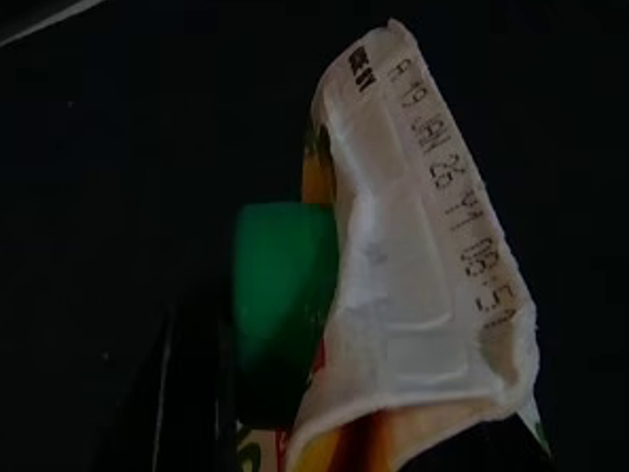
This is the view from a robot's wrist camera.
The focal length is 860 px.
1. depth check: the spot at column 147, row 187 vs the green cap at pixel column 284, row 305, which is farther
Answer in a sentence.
Of the spot at column 147, row 187 and the green cap at pixel column 284, row 305, the more distant from the viewpoint is the spot at column 147, row 187.
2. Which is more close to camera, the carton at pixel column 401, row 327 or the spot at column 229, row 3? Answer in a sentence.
In the comparison between the carton at pixel column 401, row 327 and the spot at column 229, row 3, the closer to the camera is the carton at pixel column 401, row 327.
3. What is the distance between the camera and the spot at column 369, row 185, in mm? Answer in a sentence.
The estimated depth of the spot at column 369, row 185 from the camera is 92 millimetres.
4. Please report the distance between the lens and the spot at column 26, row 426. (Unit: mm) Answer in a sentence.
The range from the camera to the spot at column 26, row 426 is 655 millimetres.
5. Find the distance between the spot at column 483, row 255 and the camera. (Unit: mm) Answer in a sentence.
Relative to the camera, the spot at column 483, row 255 sits at a depth of 82 millimetres.
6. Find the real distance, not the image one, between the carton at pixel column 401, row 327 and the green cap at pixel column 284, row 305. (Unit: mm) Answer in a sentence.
The estimated distance from the green cap at pixel column 284, row 305 to the carton at pixel column 401, row 327 is 19 millimetres.
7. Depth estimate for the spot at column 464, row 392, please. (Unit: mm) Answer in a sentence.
The range from the camera to the spot at column 464, row 392 is 74 millimetres.
